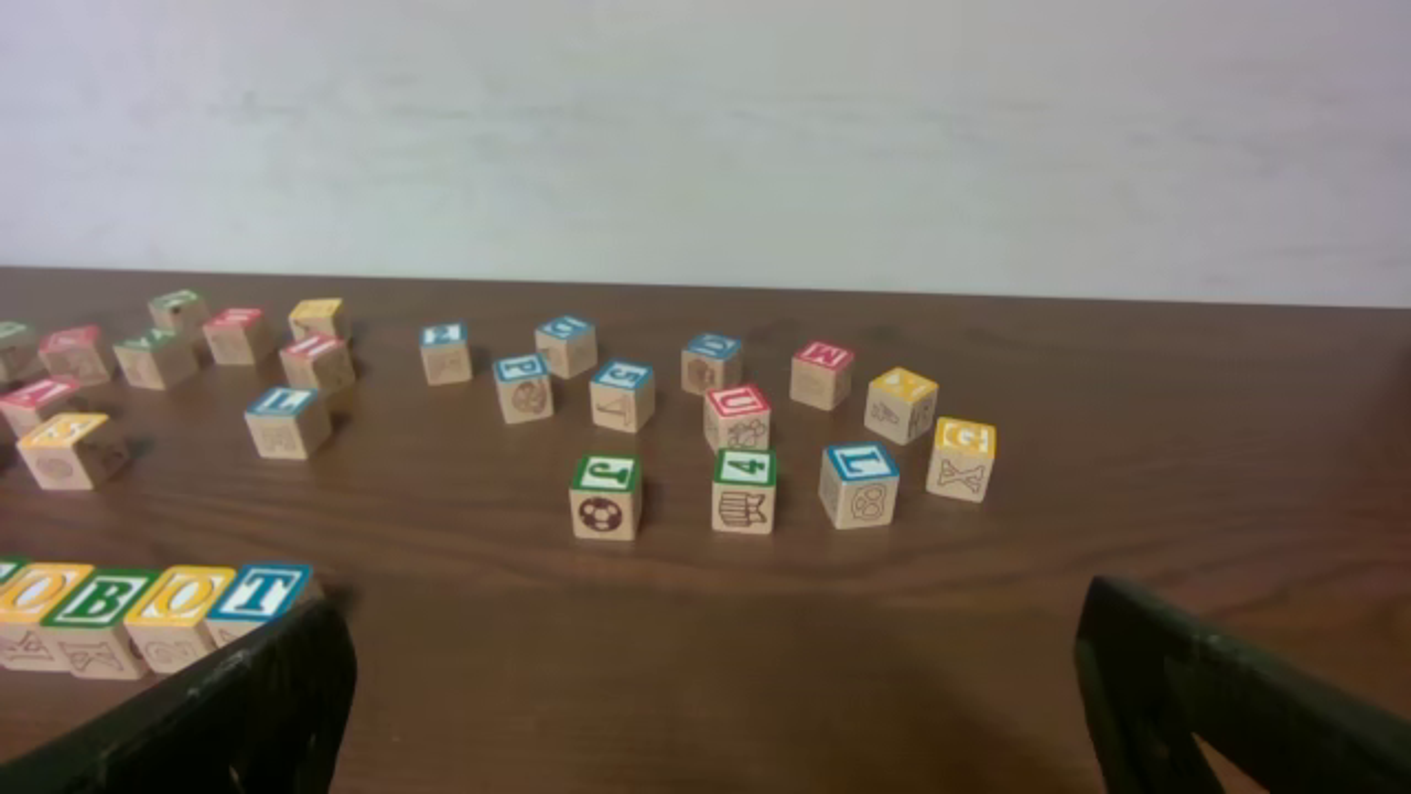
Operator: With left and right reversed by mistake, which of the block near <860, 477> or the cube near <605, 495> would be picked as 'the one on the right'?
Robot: the cube
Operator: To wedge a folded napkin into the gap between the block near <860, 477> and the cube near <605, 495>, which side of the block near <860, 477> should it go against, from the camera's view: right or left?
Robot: left
